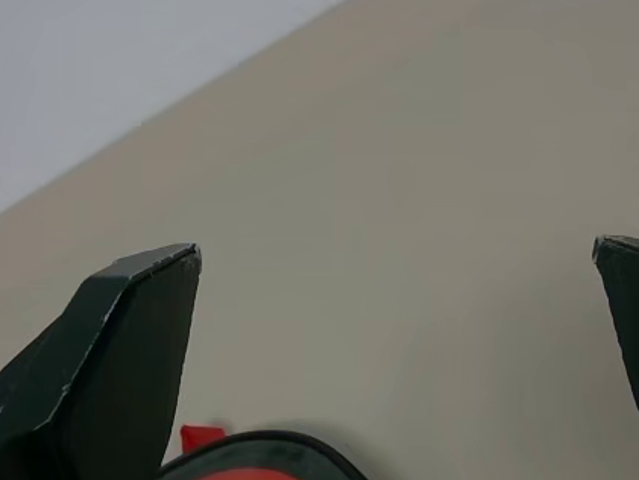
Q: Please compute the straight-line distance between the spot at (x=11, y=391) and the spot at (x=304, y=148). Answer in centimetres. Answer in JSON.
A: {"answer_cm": 37.7}
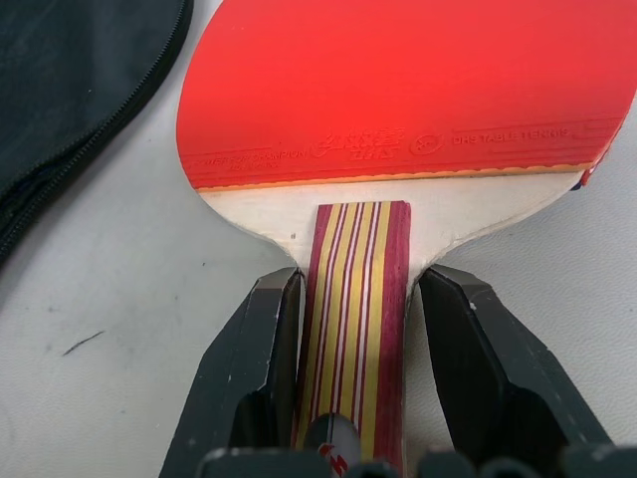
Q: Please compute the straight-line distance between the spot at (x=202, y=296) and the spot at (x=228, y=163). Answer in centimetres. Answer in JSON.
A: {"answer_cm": 4.2}
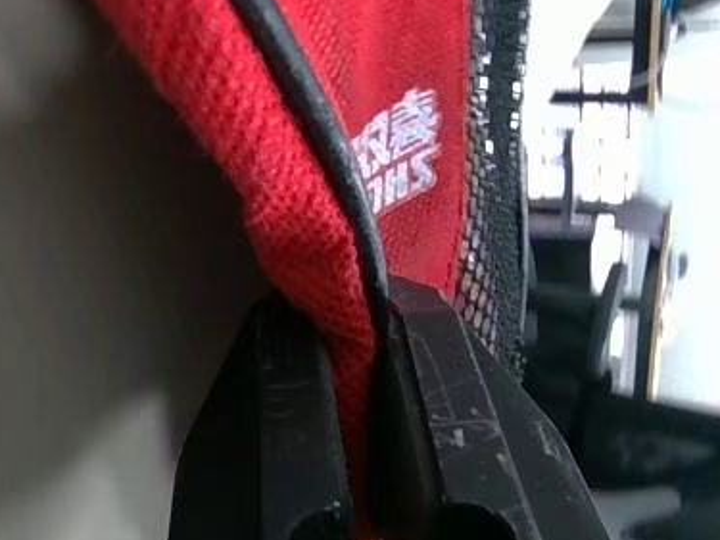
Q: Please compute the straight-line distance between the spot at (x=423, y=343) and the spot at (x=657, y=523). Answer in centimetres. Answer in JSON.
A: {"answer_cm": 98.4}
